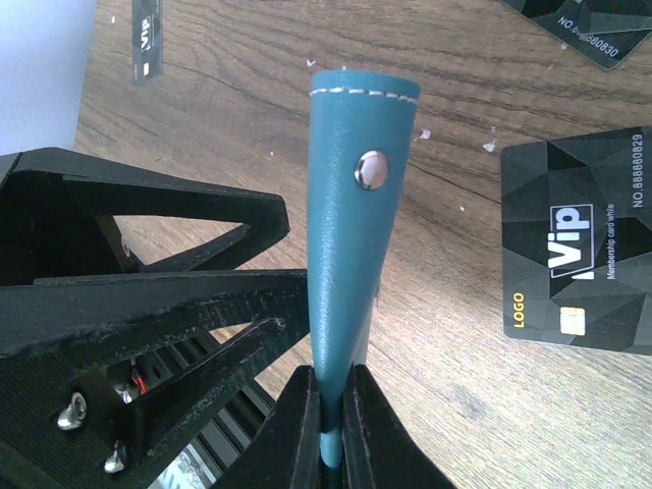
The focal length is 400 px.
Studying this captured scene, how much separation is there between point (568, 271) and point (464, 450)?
0.099 meters

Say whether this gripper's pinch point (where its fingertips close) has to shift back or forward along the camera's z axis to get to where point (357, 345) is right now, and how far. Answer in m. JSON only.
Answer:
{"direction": "back", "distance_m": 0.017}

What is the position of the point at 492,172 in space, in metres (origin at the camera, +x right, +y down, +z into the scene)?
(0.077, -0.033, 0.180)

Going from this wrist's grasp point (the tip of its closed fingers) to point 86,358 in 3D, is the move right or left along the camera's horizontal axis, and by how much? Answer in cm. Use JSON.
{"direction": "left", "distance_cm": 4.5}

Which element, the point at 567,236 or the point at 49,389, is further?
the point at 567,236

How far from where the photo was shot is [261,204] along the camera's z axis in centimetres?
13.5

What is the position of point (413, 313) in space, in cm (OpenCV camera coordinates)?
(4.6, 3.6, 20.7)

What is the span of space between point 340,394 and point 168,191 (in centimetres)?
8.1

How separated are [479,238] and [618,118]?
70mm

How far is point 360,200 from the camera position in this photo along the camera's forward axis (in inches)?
2.68

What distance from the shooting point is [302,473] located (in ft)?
0.191

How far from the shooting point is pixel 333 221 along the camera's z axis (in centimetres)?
6.9

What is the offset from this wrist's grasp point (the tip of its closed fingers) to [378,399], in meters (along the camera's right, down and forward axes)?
(0.008, -0.006, -0.022)

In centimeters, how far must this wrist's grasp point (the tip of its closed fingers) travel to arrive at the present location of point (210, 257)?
7.0

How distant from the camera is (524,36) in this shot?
170 mm

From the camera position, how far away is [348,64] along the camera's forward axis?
0.751ft

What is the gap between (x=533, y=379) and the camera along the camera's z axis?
171 mm

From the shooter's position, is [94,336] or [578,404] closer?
[94,336]

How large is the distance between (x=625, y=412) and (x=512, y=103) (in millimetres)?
133

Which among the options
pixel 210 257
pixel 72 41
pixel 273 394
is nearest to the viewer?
pixel 210 257

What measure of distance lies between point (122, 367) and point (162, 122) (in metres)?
0.224

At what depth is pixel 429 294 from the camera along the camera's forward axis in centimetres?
20.1

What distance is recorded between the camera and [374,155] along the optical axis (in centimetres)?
6.6

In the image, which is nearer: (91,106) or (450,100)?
(450,100)

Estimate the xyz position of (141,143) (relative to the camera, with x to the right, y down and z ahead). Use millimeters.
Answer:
(-177, -98, 383)

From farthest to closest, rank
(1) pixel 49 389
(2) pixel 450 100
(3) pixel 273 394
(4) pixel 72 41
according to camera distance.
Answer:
(4) pixel 72 41, (3) pixel 273 394, (2) pixel 450 100, (1) pixel 49 389

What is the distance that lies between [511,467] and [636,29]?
0.185m
